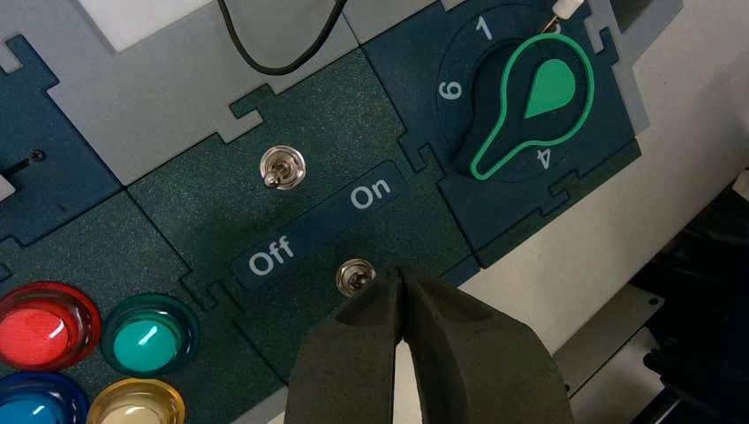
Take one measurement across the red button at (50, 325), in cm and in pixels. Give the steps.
Actual size: about 3.4 cm
Edges: (50, 282), (50, 370)
Size in the image = 370 - 282 = 88 px
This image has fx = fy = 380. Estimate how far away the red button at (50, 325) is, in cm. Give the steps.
Distance = focal length * actual size / size in the image = 380 * 3.4 / 88 = 14.7 cm
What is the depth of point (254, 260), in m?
0.164
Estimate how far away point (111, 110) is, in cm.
13.9
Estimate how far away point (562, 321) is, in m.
0.307
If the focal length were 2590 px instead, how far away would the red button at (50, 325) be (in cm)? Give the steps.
Distance = focal length * actual size / size in the image = 2590 * 3.4 / 88 = 100.1 cm
